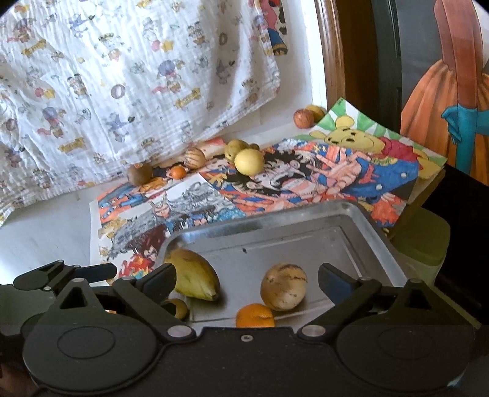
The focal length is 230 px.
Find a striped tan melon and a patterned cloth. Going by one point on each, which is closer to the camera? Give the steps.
Striped tan melon: pixel (283, 285), depth ≈ 20.6 cm
Patterned cloth: pixel (122, 76), depth ≈ 38.9 cm
Depths: 20.6 < 38.9
Closer to the camera: striped tan melon
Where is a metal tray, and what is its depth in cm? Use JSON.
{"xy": [351, 238], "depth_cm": 28.4}
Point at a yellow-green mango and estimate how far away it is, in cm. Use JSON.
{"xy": [196, 275], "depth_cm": 23.5}
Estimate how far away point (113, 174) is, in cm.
50.9
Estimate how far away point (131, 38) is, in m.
0.355
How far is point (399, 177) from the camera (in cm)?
32.4
